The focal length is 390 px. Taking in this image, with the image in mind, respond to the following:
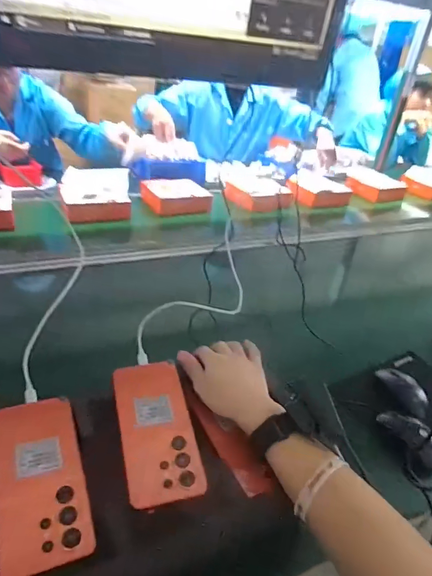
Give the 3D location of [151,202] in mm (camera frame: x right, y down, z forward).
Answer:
(-211, -267, 1325)

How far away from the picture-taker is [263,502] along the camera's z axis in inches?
15.23

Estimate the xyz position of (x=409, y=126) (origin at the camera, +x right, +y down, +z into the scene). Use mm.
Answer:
(985, -797, 2146)

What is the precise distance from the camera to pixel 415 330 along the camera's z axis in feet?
3.260

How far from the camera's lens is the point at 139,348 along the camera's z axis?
48.7cm

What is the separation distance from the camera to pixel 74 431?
1.274ft

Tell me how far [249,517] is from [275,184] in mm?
1493

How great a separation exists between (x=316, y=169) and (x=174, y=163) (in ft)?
1.892

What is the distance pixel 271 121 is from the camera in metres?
1.884

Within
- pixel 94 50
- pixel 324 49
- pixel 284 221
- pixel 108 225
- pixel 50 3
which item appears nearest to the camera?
pixel 50 3

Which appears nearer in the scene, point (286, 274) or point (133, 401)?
point (133, 401)

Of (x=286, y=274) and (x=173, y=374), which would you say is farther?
(x=286, y=274)

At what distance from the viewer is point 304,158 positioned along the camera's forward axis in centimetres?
168.8

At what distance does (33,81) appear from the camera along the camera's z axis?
4.718 feet

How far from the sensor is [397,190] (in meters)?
1.635

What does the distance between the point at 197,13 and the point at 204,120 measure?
4.776ft

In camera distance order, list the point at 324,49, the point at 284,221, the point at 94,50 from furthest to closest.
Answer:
1. the point at 284,221
2. the point at 324,49
3. the point at 94,50

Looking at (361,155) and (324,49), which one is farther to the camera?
(361,155)

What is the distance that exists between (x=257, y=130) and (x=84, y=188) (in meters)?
0.923

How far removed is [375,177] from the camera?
1.804 meters

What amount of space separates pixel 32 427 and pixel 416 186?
6.279 feet

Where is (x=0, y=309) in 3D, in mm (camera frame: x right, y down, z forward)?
(-924, 103, 1652)

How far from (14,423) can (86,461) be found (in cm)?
8.6
